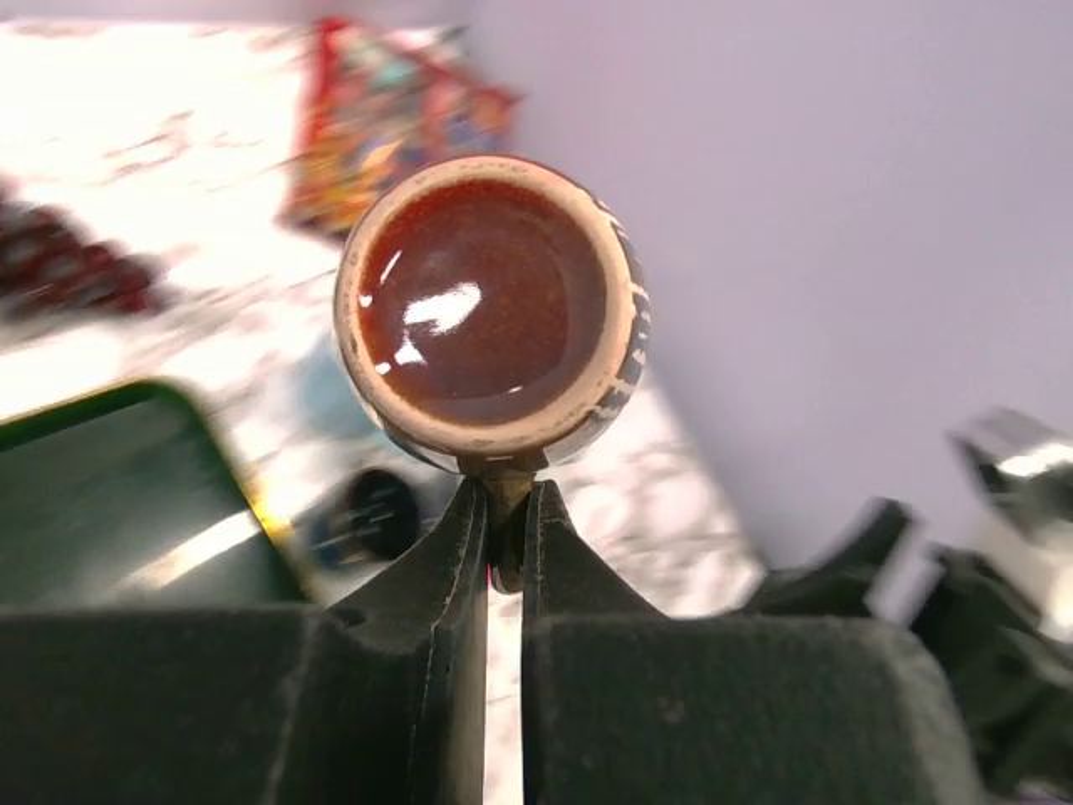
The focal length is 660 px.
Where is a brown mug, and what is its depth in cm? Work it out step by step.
Position in the image: (493, 317)
Edge pixels: (396, 187), (588, 443)
Size in the image = sqrt((588 - 396)^2 + (443 - 187)^2) = 320 px
Real size: about 5.6 cm
Depth = focal length * real size / size in the image = 660 * 5.6 / 320 = 11.5 cm
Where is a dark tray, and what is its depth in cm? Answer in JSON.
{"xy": [124, 503], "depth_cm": 39.8}
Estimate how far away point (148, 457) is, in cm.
41.6
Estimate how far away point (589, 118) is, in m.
0.697
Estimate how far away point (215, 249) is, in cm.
49.4
